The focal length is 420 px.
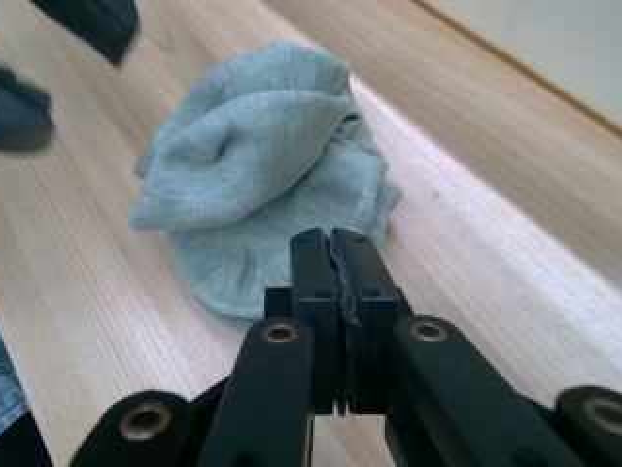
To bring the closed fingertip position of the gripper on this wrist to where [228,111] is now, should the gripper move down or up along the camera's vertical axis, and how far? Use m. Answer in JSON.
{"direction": "up", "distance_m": 0.035}

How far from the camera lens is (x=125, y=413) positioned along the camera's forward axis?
5.3 centimetres

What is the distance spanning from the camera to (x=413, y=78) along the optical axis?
0.170m

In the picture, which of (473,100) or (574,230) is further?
(473,100)

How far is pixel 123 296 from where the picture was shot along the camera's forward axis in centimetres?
15.6

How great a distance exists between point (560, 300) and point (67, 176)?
19.6 centimetres

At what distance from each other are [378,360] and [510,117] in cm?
12.5

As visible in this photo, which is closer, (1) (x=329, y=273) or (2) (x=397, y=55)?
(1) (x=329, y=273)

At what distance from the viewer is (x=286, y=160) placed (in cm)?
10.2

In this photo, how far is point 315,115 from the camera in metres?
0.101

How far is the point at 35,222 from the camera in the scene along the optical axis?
175 mm

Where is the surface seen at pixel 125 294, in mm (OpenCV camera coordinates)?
(-70, 23, 156)

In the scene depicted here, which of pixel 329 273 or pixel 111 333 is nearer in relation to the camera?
pixel 329 273

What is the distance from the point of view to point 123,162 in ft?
0.586

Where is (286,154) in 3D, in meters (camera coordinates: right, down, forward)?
(-0.006, -0.019, 0.101)

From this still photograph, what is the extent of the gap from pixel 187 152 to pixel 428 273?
8.6cm

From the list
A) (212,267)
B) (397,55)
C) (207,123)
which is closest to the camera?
(207,123)

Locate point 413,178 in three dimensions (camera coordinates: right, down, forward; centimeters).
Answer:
(3.7, -2.0, 15.5)

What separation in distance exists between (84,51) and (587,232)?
23.4 centimetres

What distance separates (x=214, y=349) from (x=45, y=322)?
2.79 inches

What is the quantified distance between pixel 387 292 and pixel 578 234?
102mm

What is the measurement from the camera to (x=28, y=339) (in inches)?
6.15

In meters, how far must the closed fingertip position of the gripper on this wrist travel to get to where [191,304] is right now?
0.063

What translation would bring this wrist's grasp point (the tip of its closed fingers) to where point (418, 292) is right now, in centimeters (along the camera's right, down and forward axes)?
(3.2, 1.3, 2.8)

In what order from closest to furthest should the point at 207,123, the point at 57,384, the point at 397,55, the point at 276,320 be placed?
1. the point at 276,320
2. the point at 207,123
3. the point at 57,384
4. the point at 397,55

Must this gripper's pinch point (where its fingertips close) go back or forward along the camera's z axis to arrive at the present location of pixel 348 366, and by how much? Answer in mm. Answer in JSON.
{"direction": "back", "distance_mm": 42}

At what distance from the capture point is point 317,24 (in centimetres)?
18.9
